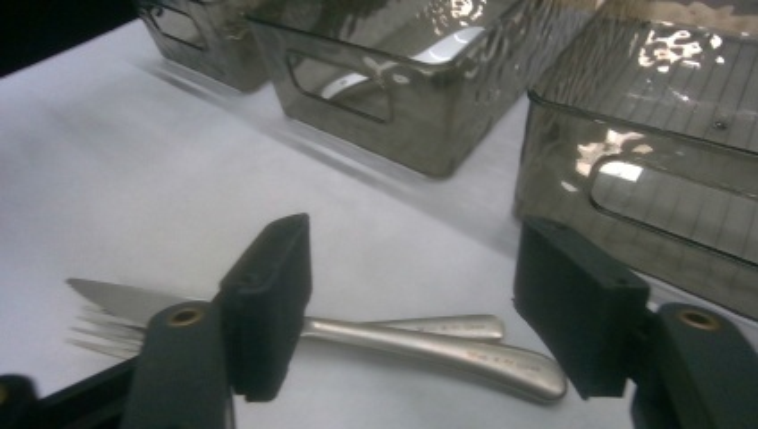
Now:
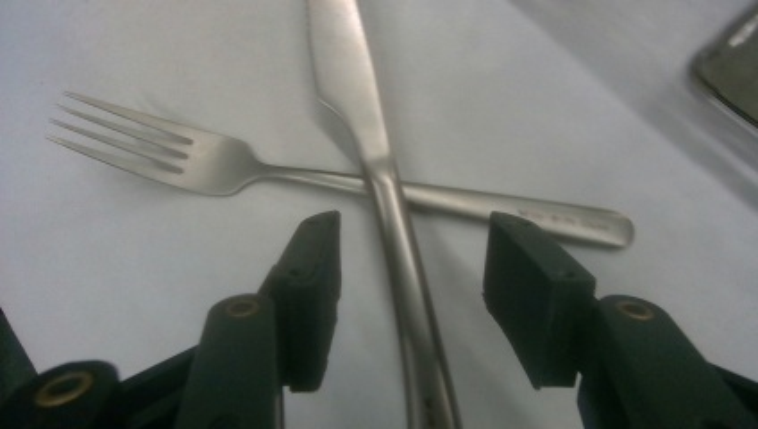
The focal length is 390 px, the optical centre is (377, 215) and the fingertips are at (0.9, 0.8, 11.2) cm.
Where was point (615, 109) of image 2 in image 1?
[473, 246]
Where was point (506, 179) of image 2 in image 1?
[408, 308]
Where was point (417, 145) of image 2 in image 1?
[340, 298]
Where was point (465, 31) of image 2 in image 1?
[365, 219]
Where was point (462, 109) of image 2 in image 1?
[370, 268]
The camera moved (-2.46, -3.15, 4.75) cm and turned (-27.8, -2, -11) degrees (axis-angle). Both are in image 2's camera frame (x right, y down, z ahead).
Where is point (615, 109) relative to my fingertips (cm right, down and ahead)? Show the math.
Match in image 1: (473, 246)
Lens distortion: small
Corrected for the turn = (473, 246) rotated by (27.8, 2, 11) degrees = (506, 70)
Shift in x = 506 - 615 = -109 px
Pixels from centre = 506 - 377 = 129 px
Depth = (focal length × move right - pixels from centre × move ahead) / shift = (390 × (-2.46) - 129 × 4.75) / (-109) = (-959.4 - 612.75) / (-109) = -1572.15 / (-109) = 14.4 cm
Right of the camera = (x - centre x) × depth / focal length = (615 - 377) × 14.4 / 390 = 8.8 cm
Down from the camera = (y - centre y) × depth / focal length = (109 - 215) × 14.4 / 390 = -3.9 cm
From the fingertips = (right, down, depth) - fingertips = (8.8, -3.9, 14.4) - (0.9, 0.8, 11.2) = (7.9, -4.7, 3.2) cm
Is that point where the fingertips would close? no
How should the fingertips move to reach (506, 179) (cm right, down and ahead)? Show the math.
Match in image 1: (408, 308)
Lens distortion: small
Corrected for the turn = (408, 308) rotated by (27.8, 2, 11) degrees = (422, 122)
Shift in x = 422 - 506 = -84 px
Pixels from centre = 422 - 377 = 45 px
Depth = (focal length × move right - pixels from centre × move ahead) / shift = (390 × (-2.46) - 45 × 4.75) / (-84) = (-959.4 - 213.75) / (-84) = -1173.15 / (-84) = 14.0 cm
Right of the camera = (x - centre x) × depth / focal length = (506 - 377) × 14.0 / 390 = 4.6 cm
Down from the camera = (y - centre y) × depth / focal length = (179 - 215) × 14.0 / 390 = -1.3 cm
From the fingertips = (right, down, depth) - fingertips = (4.6, -1.3, 14.0) - (0.9, 0.8, 11.2) = (3.7, -2.1, 2.8) cm
Is that point where the fingertips would close? no
